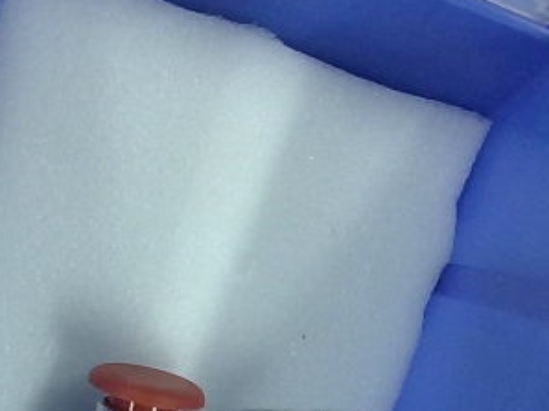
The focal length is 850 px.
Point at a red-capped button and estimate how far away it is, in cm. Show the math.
Pixel: (140, 391)
Endpoints: (90, 379), (200, 407)
Size in the image = √((200 - 90)² + (407 - 379)²) = 114 px
Real size ≈ 3.7 cm
Distance from the camera = focal length · real size / size in the image = 850 · 3.7 / 114 = 27.6 cm
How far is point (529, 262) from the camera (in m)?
0.261
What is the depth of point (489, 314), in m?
0.275
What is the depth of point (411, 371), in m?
0.316
